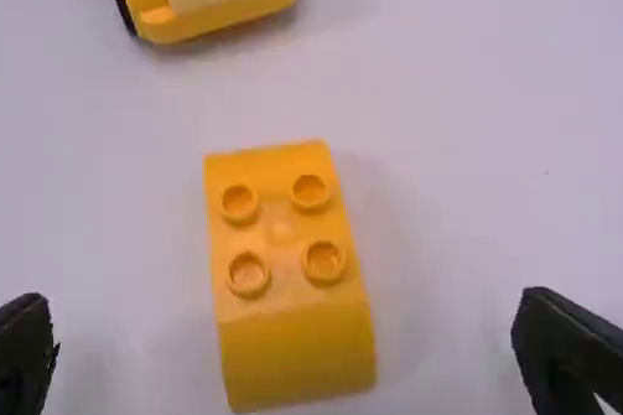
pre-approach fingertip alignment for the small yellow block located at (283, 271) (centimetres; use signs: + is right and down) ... [-0.1, -0.3]
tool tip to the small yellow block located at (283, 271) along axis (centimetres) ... 1.0
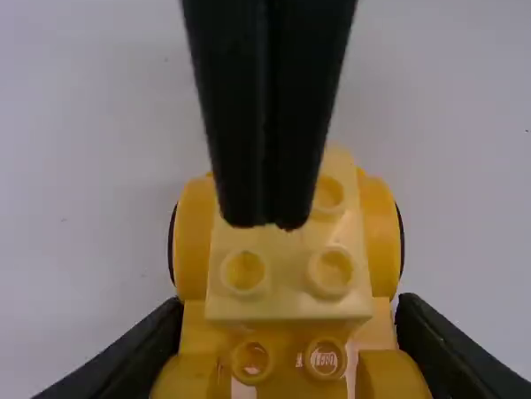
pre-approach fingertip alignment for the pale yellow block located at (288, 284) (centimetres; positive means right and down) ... [-0.1, -2.6]
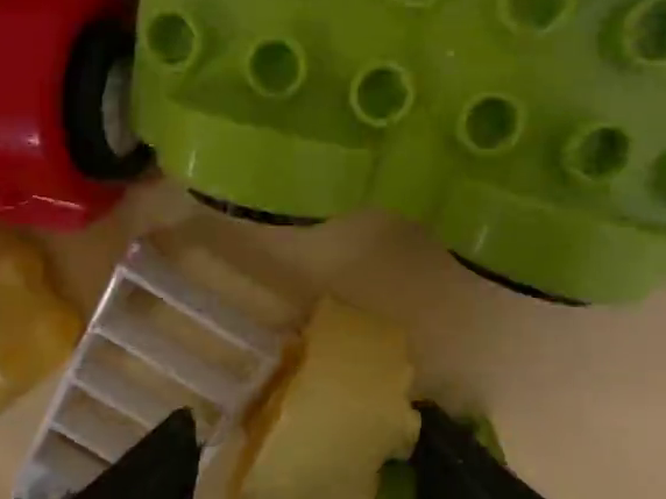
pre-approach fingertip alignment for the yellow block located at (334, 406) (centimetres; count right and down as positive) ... [0.5, -1.2]
